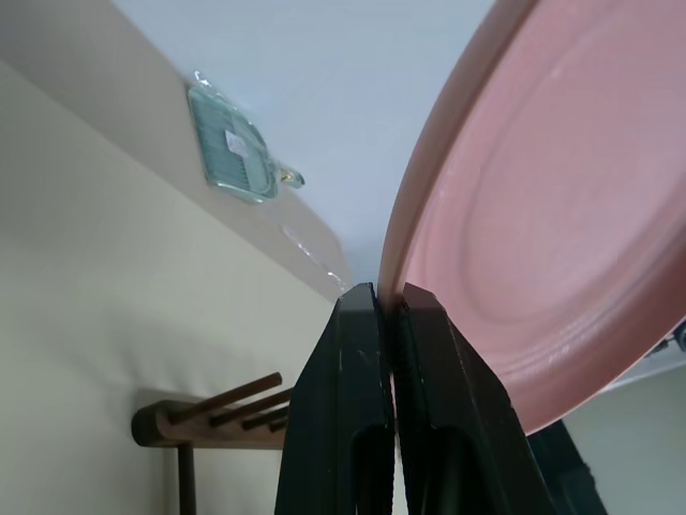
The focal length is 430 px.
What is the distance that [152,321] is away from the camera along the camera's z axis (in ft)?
0.974

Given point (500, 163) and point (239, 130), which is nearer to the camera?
point (500, 163)

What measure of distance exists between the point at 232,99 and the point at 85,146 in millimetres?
292

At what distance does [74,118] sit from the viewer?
0.308 m

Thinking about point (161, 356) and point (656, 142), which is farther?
point (161, 356)

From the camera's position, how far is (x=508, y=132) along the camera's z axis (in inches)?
3.95

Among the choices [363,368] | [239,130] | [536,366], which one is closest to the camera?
[363,368]

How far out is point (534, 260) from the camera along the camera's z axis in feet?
0.470

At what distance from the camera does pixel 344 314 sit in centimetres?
7.9

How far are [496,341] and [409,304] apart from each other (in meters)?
0.092

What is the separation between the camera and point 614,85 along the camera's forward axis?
0.357 ft

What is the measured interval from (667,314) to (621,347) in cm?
2.4

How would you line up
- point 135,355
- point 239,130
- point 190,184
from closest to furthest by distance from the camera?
point 135,355 → point 190,184 → point 239,130

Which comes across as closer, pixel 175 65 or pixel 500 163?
pixel 500 163

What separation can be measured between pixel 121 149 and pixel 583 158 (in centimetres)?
34.2

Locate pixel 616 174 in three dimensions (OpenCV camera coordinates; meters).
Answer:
(0.090, -0.028, 0.138)

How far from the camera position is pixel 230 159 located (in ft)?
1.672

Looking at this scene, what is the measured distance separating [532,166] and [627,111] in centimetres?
3.4

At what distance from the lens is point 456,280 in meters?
0.122

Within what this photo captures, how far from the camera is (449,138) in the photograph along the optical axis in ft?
0.215

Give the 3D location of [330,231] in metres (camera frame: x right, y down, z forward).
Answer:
(-0.027, -0.058, 0.866)

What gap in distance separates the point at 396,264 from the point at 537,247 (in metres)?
0.081

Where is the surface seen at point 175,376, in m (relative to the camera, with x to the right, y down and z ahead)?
(-0.118, 0.081, 0.294)
